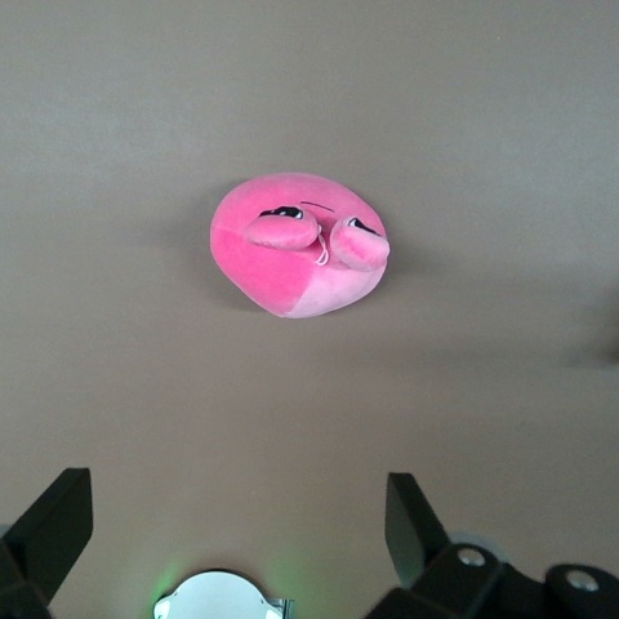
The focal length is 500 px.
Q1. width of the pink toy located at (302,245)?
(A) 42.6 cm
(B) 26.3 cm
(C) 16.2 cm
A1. C

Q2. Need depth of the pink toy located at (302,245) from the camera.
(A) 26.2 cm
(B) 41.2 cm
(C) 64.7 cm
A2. B

